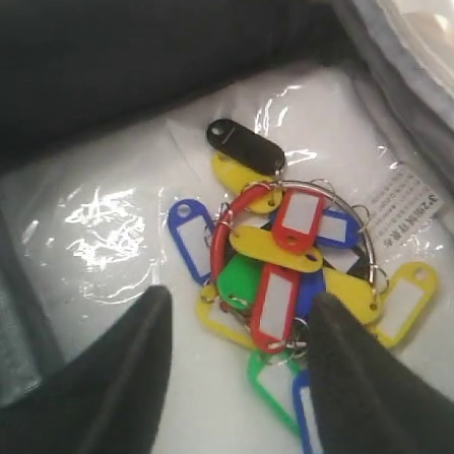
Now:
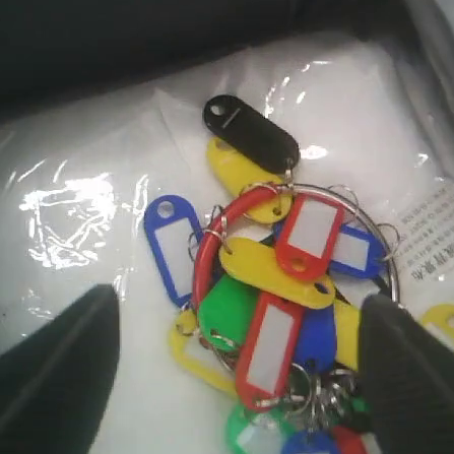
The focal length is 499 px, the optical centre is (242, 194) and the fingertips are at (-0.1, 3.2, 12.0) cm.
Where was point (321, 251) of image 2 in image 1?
[308, 230]
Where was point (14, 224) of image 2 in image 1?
[67, 234]
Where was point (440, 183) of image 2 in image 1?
[396, 169]
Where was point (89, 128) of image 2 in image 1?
[117, 154]
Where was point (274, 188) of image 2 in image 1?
[268, 185]
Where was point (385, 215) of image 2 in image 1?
[357, 198]
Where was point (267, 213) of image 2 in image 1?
[264, 205]
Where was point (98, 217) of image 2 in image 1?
[131, 221]
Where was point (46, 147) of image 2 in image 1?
[86, 172]
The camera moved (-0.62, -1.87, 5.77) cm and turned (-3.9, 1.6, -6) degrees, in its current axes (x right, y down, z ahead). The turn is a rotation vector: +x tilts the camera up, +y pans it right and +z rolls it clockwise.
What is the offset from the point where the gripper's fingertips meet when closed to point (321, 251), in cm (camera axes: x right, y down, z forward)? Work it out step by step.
Same point in image 1: (308, 230)
Lens distortion: small
Without the rotation = (308, 230) rotated by (3.9, -1.6, 6) degrees = (291, 202)
Shift in y = 202 - 251 = -49 px
Pixels from centre = 202 - 194 = 8 px
Depth = (focal length × move down - pixels from centre × move ahead) / shift = (499 × (-1.87) - 8 × 5.77) / (-49) = (-933.13 - 46.16) / (-49) = -979.29 / (-49) = 20.0 cm
Right of the camera = (x - centre x) × depth / focal length = (321 - 242) × 20.0 / 499 = 3.2 cm
Down from the camera = (y - centre y) × depth / focal length = (251 - 194) × 20.0 / 499 = 2.3 cm
From the fingertips = (right, down, depth) - fingertips = (3.2, 2.3, 20.0) - (-0.1, 3.2, 12.0) = (3.3, -0.9, 8.0) cm
If I closed now, would that point be between the fingertips? no
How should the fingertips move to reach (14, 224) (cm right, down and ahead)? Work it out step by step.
Same point in image 1: (67, 234)
Lens distortion: small
Without the rotation = (67, 234) rotated by (3.9, -1.6, 6) degrees = (50, 181)
Shift in y = 181 - 224 = -43 px
Pixels from centre = 181 - 194 = -13 px
Depth = (focal length × move down - pixels from centre × move ahead) / shift = (499 × (-1.87) - (-13) × 5.77) / (-43) = (-933.13 - (-75.01)) / (-43) = -858.12 / (-43) = 20.0 cm
Right of the camera = (x - centre x) × depth / focal length = (14 - 242) × 20.0 / 499 = -9.1 cm
Down from the camera = (y - centre y) × depth / focal length = (224 - 194) × 20.0 / 499 = 1.2 cm
From the fingertips = (right, down, depth) - fingertips = (-9.1, 1.2, 20.0) - (-0.1, 3.2, 12.0) = (-9.0, -2.0, 8.0) cm
If I closed now, would that point be between the fingertips? no
